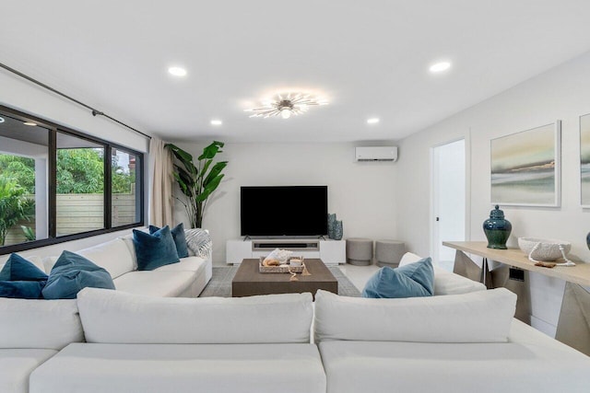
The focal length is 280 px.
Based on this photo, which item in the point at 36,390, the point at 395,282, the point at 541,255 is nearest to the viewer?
the point at 36,390

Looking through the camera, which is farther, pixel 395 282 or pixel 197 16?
pixel 197 16

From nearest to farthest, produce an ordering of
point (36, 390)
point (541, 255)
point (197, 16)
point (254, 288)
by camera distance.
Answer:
point (36, 390) < point (197, 16) < point (541, 255) < point (254, 288)

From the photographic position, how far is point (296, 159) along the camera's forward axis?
5.36 meters

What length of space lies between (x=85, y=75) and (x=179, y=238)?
1960 mm

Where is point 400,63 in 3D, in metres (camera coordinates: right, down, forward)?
(0.84, -1.05, 2.25)

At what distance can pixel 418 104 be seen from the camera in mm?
3250

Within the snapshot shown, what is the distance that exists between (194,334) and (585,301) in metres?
2.35

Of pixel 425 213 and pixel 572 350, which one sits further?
pixel 425 213

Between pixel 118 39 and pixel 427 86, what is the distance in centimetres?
256

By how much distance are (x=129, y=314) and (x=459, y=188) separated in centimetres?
531

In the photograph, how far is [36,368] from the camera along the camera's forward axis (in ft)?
3.32

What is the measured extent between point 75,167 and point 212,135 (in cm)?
199

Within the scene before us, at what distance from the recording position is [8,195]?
2426 millimetres

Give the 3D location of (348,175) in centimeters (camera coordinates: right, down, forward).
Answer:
(103, -40, 539)

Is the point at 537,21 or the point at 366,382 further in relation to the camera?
the point at 537,21

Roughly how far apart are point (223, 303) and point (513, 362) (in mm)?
1115

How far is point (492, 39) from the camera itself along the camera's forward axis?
1.89 metres

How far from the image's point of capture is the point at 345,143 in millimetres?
5402

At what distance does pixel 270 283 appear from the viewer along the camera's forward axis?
267 cm

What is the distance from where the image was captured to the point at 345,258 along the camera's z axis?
496 centimetres

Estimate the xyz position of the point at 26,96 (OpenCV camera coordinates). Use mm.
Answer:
(-2224, -832, 2344)

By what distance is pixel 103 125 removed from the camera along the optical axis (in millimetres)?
3357
